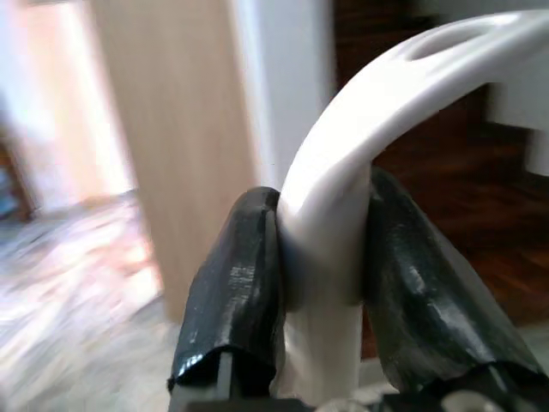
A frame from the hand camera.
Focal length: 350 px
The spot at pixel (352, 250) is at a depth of 72 millimeters.
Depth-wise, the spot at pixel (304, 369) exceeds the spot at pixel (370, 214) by 20 millimeters.
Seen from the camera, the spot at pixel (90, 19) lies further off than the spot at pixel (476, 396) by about 854 millimeters.
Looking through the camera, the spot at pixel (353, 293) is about 79 millimeters away.
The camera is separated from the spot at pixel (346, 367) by 98 millimeters.
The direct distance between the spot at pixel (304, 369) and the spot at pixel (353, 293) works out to 30 millimeters.
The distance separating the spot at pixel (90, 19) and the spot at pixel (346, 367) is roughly 1124 millimeters.
